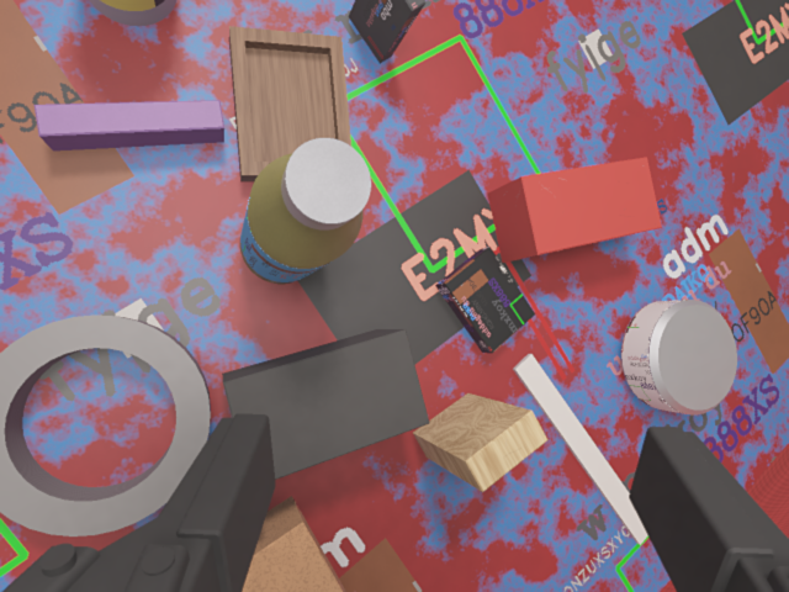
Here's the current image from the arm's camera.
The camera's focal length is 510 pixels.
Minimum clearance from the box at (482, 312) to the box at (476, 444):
3.0 centimeters
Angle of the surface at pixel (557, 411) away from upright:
90°
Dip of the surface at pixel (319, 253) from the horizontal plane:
69°
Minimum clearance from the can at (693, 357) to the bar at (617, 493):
5.1 centimeters
